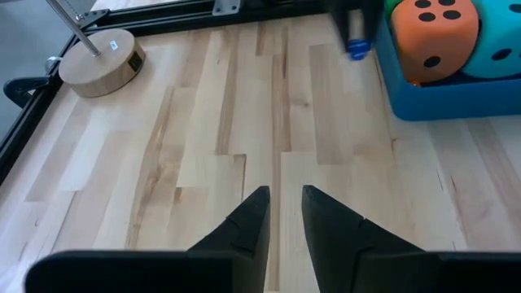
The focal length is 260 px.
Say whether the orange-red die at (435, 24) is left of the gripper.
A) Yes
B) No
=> B)
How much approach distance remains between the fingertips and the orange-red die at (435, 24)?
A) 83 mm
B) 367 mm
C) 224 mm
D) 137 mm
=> C)
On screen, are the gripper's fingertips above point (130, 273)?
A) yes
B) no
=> A)
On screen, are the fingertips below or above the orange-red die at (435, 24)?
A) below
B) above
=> A)
